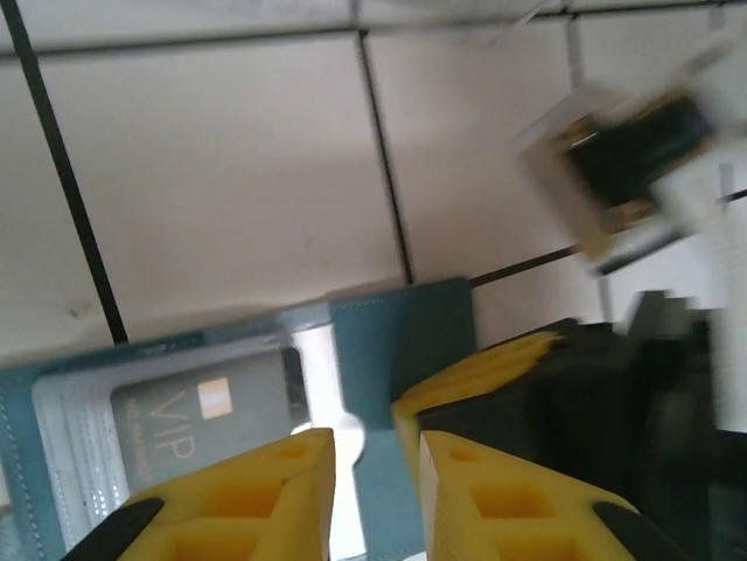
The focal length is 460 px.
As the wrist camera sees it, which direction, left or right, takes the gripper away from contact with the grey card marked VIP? right
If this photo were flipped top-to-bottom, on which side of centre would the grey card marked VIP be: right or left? left
